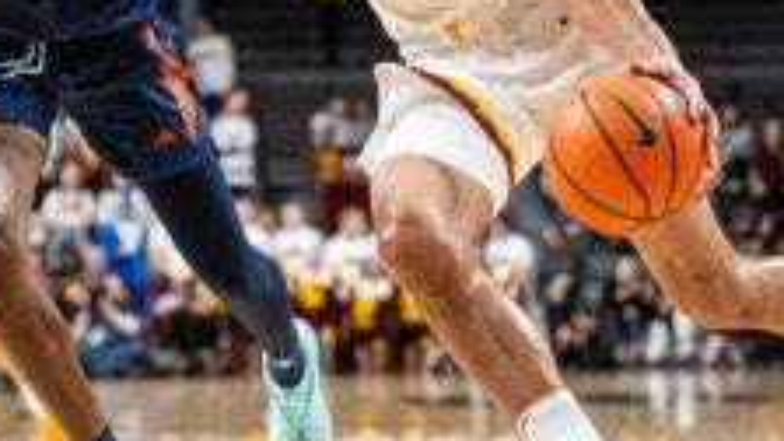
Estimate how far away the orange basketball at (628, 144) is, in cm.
429.3
